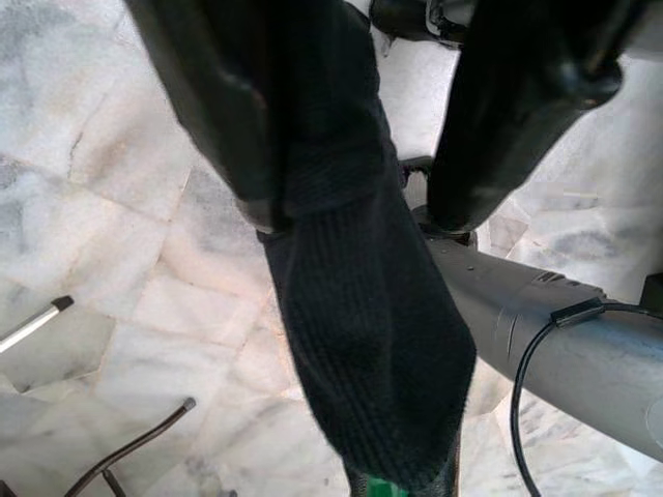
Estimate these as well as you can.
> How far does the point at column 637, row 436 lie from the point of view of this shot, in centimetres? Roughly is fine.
24
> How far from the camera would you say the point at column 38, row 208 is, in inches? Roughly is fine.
31
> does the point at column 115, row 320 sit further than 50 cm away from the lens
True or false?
true
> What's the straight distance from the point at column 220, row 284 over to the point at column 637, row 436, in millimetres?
782
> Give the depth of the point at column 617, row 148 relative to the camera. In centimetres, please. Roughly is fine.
88
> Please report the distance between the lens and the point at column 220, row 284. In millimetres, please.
900
